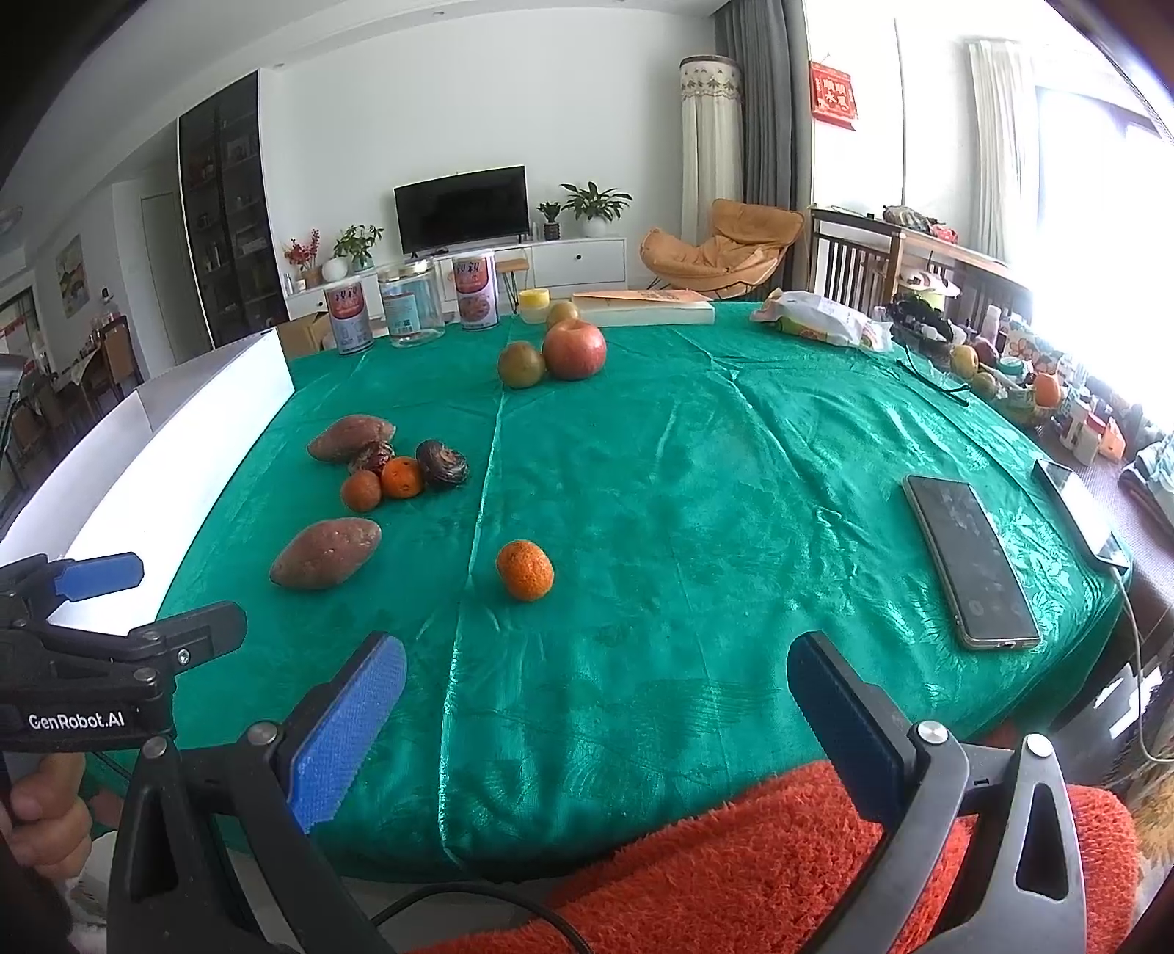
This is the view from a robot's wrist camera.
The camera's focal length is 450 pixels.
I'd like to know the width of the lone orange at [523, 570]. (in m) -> 0.028
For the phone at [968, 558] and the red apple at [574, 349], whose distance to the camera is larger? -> red apple
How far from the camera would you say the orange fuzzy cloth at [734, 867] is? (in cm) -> 10.6
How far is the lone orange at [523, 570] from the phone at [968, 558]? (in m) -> 0.287
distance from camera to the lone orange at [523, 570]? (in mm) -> 225
